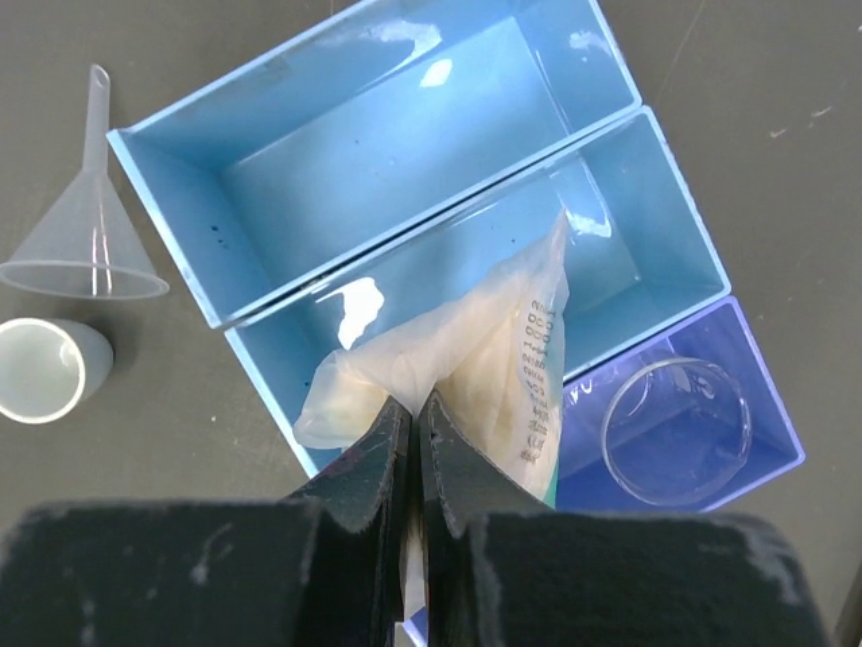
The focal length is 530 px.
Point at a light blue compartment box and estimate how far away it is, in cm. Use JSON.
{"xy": [402, 107], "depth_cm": 24.6}
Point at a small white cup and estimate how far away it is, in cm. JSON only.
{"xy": [55, 360], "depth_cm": 25.2}
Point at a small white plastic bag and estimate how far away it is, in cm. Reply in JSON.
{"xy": [489, 347], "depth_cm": 14.0}
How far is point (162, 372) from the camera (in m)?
0.262
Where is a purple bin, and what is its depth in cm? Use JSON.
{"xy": [714, 336], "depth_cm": 19.9}
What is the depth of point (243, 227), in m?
0.249
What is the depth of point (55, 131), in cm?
24.5
